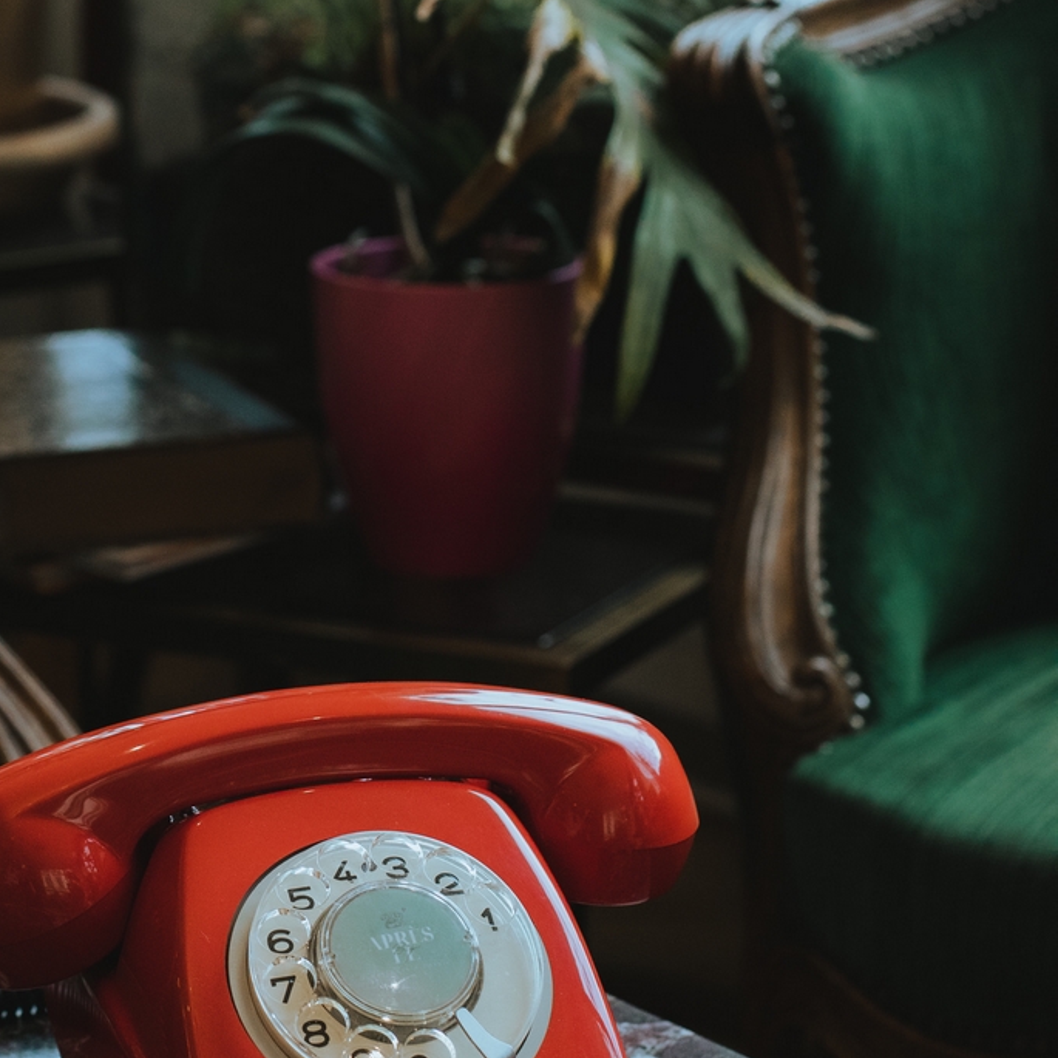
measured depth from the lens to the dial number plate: 889 mm
